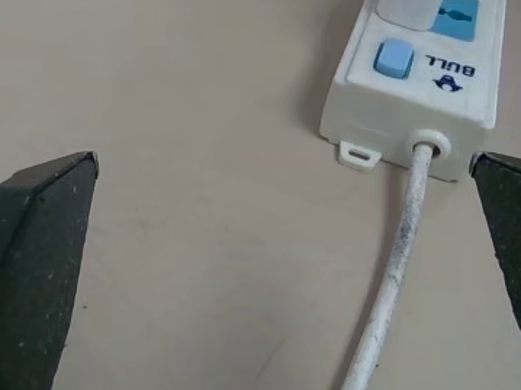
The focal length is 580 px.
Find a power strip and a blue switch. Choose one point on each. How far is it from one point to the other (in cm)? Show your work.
Power strip: at (409, 86), depth ≈ 20.1 cm
Blue switch: at (394, 57), depth ≈ 20.6 cm
Offset in the image plane ≈ 1.2 cm
Depth offset = 20.6 - 20.1 = 0.5 cm
Straight-line distance = √(offset in the image plane² + depth offset²) = √(1.2² + 0.5²) = 1.3 cm
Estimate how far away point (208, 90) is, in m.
0.24
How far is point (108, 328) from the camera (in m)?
0.17
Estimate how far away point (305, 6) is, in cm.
28.3
